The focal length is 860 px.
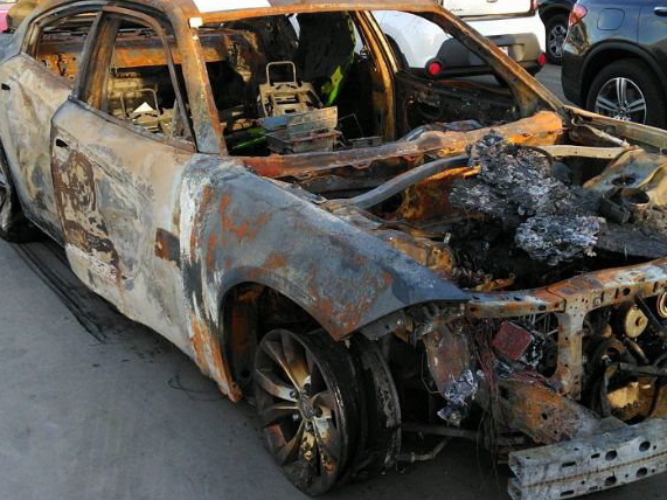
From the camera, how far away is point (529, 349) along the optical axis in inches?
109

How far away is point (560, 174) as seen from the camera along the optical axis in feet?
12.3

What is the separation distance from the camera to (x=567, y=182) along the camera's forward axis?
12.2 feet

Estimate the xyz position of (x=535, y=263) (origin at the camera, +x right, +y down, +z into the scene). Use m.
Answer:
(0.70, 0.05, 2.99)

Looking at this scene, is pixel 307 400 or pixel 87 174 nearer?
pixel 307 400

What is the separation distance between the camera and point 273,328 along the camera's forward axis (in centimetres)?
328

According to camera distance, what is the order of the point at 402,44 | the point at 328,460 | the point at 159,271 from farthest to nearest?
the point at 402,44 > the point at 159,271 > the point at 328,460

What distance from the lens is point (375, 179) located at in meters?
3.59

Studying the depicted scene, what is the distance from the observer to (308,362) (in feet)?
10.00

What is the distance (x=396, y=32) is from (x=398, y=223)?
578cm

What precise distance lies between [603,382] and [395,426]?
2.34 feet

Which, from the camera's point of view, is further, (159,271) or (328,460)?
(159,271)

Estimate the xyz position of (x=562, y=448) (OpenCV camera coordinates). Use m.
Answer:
(0.66, 0.57, 2.49)

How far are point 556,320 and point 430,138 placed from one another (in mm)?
1306

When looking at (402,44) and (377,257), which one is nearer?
(377,257)

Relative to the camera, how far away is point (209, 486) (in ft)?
10.7

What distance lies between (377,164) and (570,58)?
4412 mm

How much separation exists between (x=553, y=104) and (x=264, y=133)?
1479 millimetres

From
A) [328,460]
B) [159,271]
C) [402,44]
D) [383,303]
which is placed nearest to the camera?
[383,303]

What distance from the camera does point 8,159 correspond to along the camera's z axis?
5250 millimetres

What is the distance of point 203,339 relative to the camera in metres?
3.41

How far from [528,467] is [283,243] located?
105cm

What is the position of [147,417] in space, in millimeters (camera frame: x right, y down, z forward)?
(-794, 713, 3723)
